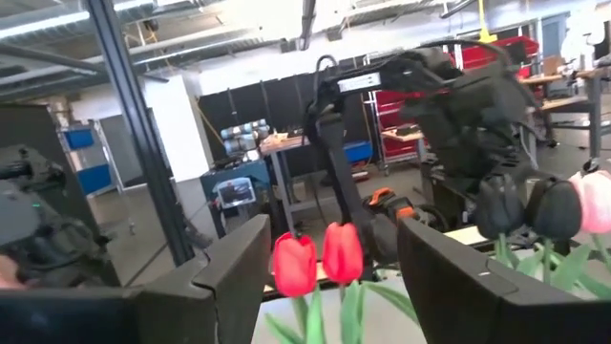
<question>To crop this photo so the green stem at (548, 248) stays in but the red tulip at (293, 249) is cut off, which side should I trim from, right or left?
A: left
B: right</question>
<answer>A: left</answer>
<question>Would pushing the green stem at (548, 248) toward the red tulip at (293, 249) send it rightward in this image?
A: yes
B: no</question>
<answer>B: no</answer>
